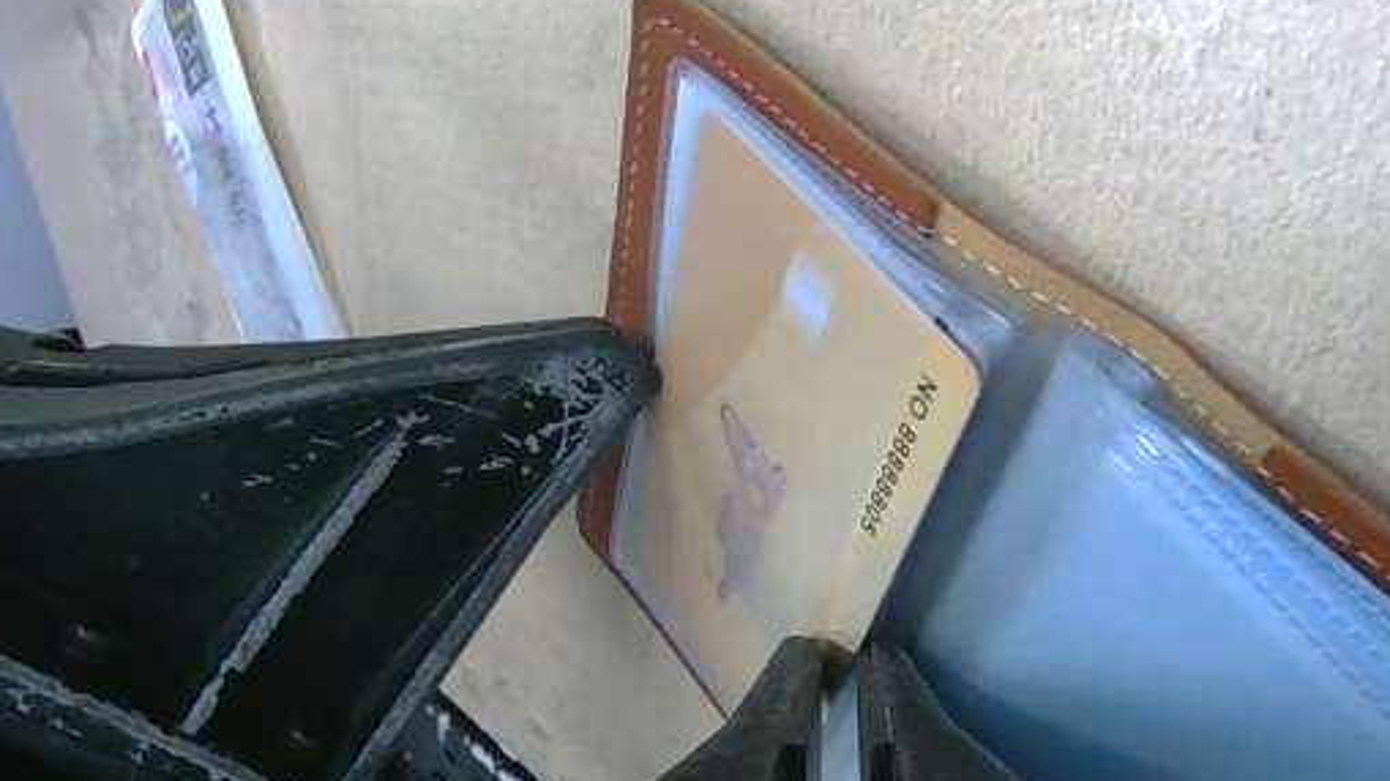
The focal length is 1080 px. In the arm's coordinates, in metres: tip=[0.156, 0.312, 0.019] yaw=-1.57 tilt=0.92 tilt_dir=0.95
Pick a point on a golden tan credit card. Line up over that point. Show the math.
Golden tan credit card: pixel (785, 462)
Where the gripper would land: (888, 637)
Error right in the image: about -0.009 m
Error up in the image: about 0.027 m
Image right, in the arm's axes = (cos(yaw), sin(yaw)) = (cos(-1.57), sin(-1.57)) = (0.001, -1.000)
Image up, in the arm's axes = (-sin(yaw), cos(yaw)) = (1.000, 0.001)
Move = error right * image right + error up * image up = -0.009 * (0.001, -1.000) + 0.027 * (1.000, 0.001) = (0.027, 0.009) m
New position = tip + move = (0.156, 0.312) + (0.027, 0.009) = (0.183, 0.321) m
Distance to move = sqrt(0.027^2 + 0.009^2) = 0.028 m
Lined up already (within 0.02 m)? 0.028 >= 0.02, so no
